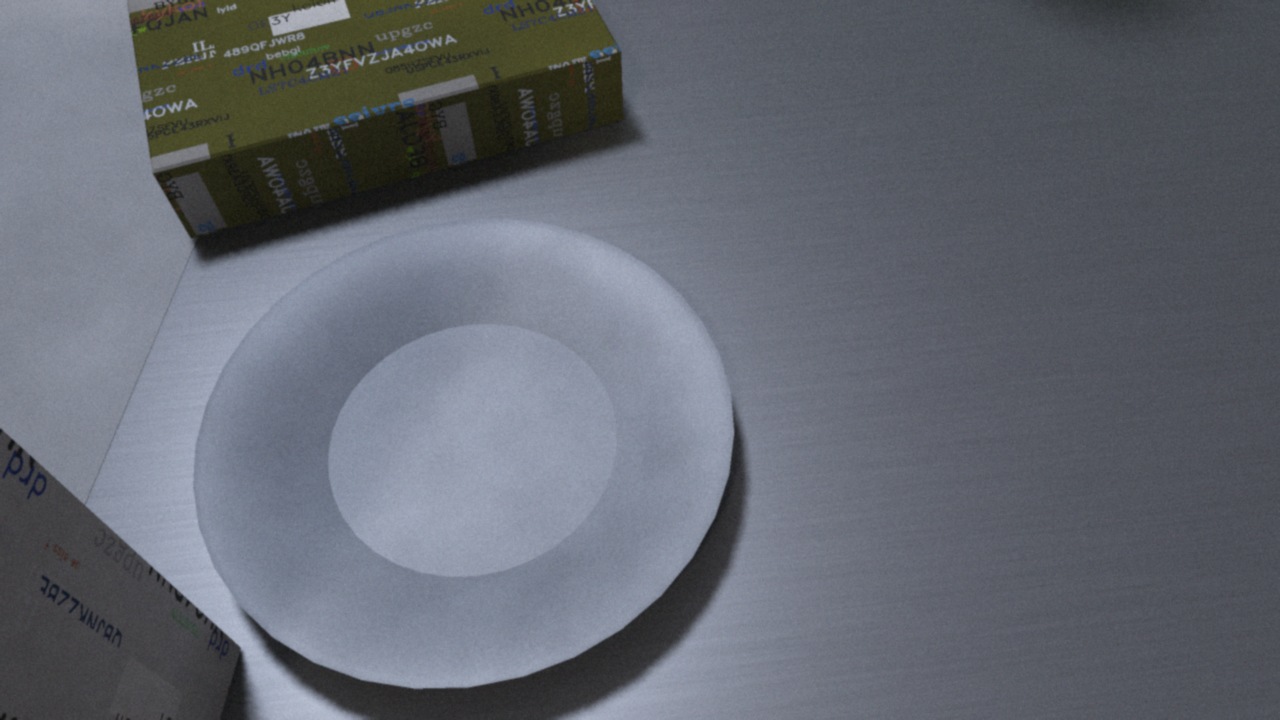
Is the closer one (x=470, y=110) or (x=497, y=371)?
(x=497, y=371)

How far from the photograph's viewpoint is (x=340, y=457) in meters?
0.279

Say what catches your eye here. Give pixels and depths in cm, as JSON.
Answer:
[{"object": "plate", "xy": [463, 453], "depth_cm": 27.9}]

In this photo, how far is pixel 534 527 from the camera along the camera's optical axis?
10.48 inches

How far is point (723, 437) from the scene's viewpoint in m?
0.267

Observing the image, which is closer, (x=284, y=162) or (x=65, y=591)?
(x=65, y=591)

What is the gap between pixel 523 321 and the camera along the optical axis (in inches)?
11.95

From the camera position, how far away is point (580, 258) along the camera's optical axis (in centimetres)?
30.5

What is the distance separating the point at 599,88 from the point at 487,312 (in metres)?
0.094

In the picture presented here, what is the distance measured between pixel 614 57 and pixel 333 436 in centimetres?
15.6

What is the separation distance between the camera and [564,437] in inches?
11.09

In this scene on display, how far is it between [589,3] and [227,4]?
0.420ft

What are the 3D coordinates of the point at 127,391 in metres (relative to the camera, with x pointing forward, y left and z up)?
(0.297, 0.154, -0.009)

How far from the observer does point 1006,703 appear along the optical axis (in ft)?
0.797

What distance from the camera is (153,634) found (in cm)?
20.9

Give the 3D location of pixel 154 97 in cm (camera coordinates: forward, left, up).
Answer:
(32.2, 15.9, 8.6)

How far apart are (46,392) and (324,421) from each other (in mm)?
89

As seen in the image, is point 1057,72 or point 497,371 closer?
point 497,371
